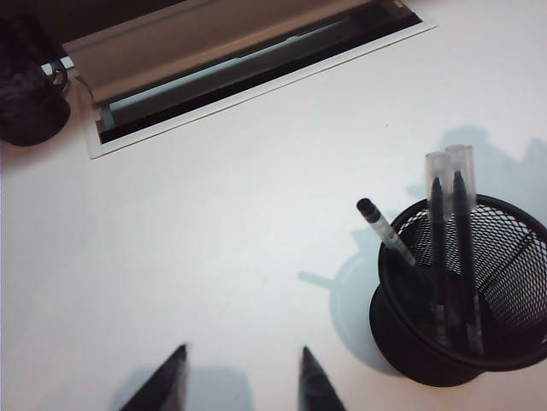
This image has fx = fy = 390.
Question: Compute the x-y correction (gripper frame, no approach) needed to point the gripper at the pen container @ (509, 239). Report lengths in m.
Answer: Right 0.134 m, down 0.040 m.

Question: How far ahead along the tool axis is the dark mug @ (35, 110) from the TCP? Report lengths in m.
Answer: Approx. 0.318 m.

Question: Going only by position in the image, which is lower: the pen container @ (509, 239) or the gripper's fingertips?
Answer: The gripper's fingertips.

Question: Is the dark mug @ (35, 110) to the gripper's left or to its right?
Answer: Left.

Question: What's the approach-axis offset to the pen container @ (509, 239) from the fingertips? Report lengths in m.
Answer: Approx. 0.115 m.

